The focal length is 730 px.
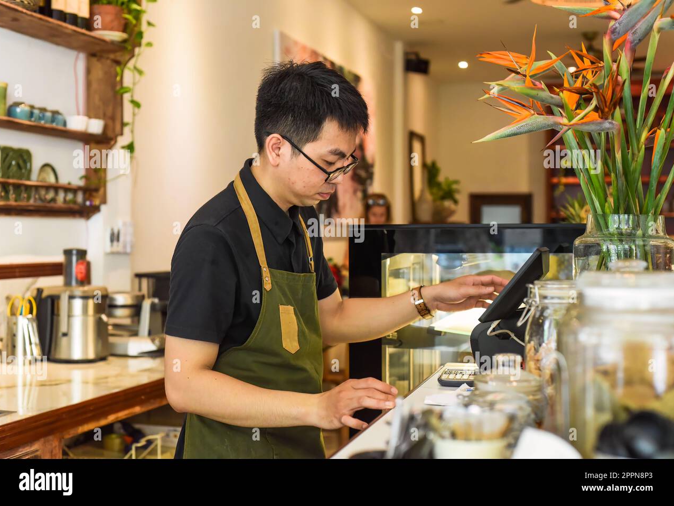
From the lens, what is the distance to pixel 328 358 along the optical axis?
4980mm

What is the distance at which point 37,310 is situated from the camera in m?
2.84

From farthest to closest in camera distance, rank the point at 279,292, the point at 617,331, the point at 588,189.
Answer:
the point at 279,292 → the point at 588,189 → the point at 617,331

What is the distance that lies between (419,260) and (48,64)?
1968 millimetres

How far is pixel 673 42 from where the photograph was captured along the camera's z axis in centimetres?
782

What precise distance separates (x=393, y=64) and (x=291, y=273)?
650 cm

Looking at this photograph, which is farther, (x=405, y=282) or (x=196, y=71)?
(x=196, y=71)

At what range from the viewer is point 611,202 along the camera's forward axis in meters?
1.25

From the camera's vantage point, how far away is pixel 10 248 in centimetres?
288

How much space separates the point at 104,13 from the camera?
3.12 metres

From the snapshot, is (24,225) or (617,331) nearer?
(617,331)

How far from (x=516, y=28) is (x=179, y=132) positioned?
478cm

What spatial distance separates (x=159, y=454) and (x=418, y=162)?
6451 mm

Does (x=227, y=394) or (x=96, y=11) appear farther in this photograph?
(x=96, y=11)

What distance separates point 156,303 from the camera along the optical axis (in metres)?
3.11

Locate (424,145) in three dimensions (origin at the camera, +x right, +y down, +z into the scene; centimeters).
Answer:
(112, -137, 931)

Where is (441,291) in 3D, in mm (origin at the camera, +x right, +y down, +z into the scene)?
(245, 89, 1712)

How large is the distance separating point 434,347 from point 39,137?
1.98 m

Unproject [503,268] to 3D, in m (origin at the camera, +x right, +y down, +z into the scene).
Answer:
(0.44, 0.04, 1.95)

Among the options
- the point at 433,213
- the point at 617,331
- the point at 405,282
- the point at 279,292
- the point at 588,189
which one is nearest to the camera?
the point at 617,331

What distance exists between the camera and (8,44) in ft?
9.38

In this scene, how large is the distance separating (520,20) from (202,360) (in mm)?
6593

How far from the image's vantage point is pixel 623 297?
74 cm
